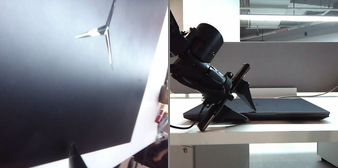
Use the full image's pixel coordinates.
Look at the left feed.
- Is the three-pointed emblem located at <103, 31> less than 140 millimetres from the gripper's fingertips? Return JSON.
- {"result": true}
